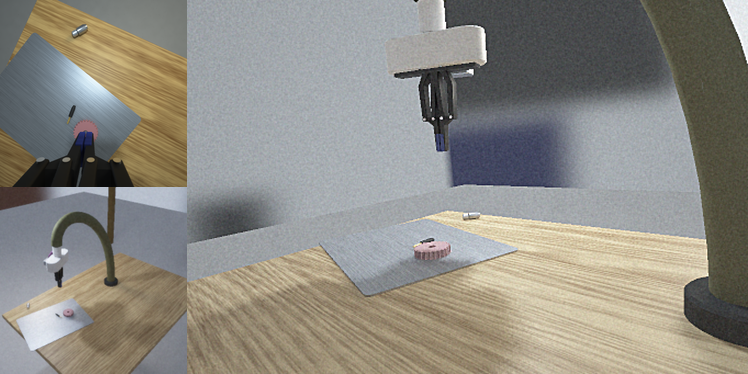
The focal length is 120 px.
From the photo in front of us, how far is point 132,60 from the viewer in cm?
27.3

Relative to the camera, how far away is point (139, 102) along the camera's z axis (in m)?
0.273

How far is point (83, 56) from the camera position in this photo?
278 mm

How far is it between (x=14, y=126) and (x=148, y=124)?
322 millimetres

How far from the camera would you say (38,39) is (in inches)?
11.03

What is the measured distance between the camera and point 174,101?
0.883 feet

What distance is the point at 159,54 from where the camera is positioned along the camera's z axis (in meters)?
0.271

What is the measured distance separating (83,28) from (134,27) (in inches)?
34.07

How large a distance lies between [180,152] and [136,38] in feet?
0.932

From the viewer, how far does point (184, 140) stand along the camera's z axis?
26.8 cm

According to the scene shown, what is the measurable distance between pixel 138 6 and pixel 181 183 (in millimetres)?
1153

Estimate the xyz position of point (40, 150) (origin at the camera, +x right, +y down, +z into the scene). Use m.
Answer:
(-0.127, 0.138, 0.280)

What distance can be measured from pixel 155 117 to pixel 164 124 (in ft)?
0.085

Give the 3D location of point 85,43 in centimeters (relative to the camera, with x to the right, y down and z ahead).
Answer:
(-2.0, -12.1, 27.8)

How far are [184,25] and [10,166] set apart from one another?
4.432 ft

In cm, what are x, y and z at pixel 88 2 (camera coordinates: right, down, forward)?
(-4.5, -76.1, 96.3)

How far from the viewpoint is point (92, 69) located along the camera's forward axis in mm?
277

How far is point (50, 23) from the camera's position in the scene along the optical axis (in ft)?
0.924
